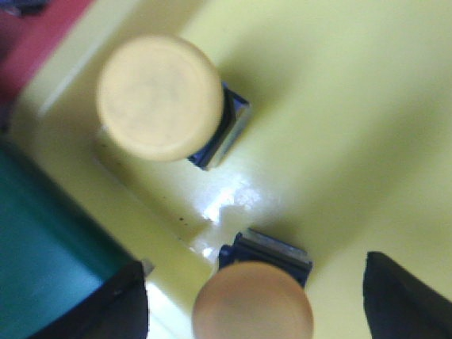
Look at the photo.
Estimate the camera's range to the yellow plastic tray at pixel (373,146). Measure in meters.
0.19 meters
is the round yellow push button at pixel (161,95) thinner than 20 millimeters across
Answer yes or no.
no
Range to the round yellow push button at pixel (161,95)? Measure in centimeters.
12 centimeters
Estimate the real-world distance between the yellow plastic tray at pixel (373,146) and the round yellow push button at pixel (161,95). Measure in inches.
4 inches
